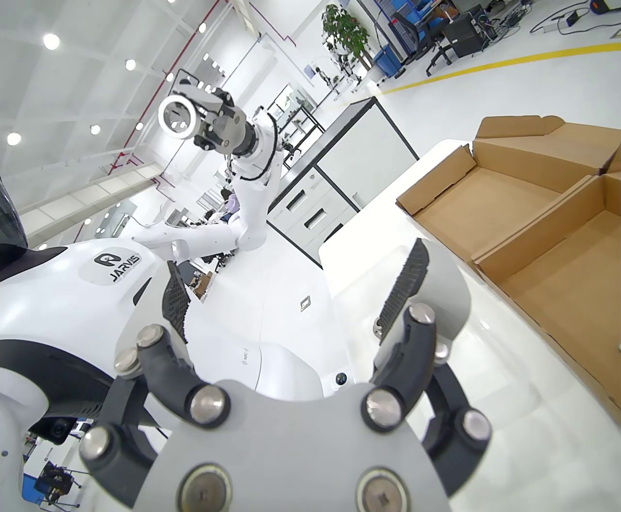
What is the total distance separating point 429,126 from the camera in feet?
7.70

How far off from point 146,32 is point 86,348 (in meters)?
5.74

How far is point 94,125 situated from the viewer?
436.2 cm

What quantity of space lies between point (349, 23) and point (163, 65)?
3.78 meters

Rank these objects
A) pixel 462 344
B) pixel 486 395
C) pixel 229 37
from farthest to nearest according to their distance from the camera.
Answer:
pixel 229 37
pixel 462 344
pixel 486 395

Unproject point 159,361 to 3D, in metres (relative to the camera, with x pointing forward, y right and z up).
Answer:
(0.072, -0.042, -0.035)

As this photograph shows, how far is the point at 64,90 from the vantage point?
3410 millimetres

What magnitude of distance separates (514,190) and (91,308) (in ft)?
2.49

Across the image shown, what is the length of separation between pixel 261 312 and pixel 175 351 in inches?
108.22

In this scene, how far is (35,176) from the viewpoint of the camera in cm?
397.9

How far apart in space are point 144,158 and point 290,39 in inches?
175.27

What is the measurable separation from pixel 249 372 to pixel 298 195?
2.622 ft

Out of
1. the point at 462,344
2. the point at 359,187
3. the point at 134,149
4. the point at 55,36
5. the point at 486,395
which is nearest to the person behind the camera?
the point at 486,395

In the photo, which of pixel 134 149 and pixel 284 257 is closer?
pixel 284 257

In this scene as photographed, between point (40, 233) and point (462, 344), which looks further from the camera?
point (40, 233)

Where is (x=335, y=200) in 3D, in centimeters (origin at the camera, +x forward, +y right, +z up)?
(110.0, 17.9, 22.9)

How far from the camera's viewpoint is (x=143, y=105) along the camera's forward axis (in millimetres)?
5079

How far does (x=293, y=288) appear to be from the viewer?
245.5 cm

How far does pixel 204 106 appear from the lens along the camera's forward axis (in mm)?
297

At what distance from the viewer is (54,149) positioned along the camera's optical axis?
3.98 metres

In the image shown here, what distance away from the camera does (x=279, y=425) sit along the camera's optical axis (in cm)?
5.3

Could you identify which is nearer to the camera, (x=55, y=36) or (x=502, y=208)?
(x=502, y=208)

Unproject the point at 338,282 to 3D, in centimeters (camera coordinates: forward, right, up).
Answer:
(72.9, 13.1, -10.4)
